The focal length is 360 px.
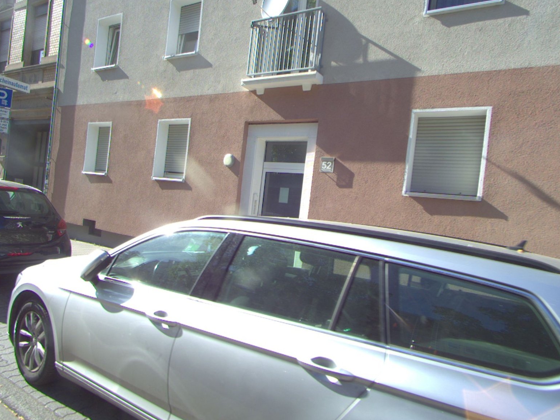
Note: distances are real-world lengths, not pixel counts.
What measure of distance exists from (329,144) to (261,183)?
1831mm

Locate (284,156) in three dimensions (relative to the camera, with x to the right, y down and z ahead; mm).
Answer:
(95, -1056, 7396)

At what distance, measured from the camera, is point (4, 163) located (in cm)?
1252

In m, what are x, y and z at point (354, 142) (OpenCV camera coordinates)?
(1.28, -1.12, 6.18)

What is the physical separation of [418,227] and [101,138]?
8887 mm

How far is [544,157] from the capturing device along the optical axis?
16.0ft

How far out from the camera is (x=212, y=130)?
7.80 metres

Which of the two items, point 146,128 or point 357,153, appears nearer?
point 357,153

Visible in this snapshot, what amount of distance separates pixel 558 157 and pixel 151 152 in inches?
311

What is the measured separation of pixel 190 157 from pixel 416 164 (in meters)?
4.75

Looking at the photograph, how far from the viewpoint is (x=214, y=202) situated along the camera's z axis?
762 cm

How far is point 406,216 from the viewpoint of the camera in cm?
567

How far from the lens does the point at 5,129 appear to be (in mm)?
8184

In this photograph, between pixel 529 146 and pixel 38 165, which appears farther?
pixel 38 165

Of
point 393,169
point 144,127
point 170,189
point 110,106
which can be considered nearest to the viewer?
point 393,169

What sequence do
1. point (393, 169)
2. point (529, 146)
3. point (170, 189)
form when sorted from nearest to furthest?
1. point (529, 146)
2. point (393, 169)
3. point (170, 189)

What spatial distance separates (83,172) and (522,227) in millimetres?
10312

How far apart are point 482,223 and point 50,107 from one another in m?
12.3

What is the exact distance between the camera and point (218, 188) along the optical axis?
759 centimetres

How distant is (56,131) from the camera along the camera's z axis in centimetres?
1079

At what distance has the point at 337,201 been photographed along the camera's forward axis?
625 centimetres

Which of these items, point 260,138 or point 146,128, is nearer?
point 260,138

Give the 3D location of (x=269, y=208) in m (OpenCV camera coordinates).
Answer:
(-0.23, -0.02, 7.47)
